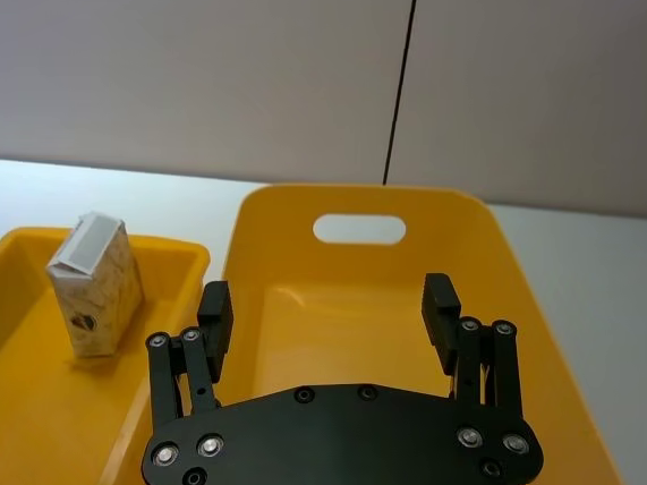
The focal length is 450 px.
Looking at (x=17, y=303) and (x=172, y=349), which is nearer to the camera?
(x=172, y=349)

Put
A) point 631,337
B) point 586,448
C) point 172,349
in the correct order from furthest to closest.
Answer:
point 631,337, point 586,448, point 172,349

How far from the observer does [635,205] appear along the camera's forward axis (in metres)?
0.58

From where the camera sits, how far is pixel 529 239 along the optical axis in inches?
21.45

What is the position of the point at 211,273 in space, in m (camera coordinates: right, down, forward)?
(-0.117, 0.032, 0.460)

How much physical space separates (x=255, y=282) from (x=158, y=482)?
0.31 meters

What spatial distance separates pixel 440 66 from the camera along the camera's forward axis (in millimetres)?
483

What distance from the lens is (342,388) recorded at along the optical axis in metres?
0.12

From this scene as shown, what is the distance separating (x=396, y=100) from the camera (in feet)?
1.68

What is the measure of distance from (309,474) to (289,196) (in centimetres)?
29.5

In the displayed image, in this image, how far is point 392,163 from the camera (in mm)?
570

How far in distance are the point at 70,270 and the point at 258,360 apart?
166 mm

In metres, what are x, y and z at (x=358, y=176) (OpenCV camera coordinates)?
(0.046, -0.087, 0.587)

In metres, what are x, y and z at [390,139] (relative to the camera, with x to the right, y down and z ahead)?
(0.082, -0.126, 0.551)

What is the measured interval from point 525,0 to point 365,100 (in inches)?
7.15

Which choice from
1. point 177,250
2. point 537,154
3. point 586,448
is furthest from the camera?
point 537,154

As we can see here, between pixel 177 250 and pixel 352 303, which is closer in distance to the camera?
pixel 177 250

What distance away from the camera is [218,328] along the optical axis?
0.538 feet

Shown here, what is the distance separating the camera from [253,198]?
362 mm

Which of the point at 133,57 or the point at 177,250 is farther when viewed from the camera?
the point at 133,57

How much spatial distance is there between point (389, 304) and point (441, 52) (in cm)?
27.0

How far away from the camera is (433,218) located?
1.314 ft

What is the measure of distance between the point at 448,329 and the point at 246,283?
0.758 feet
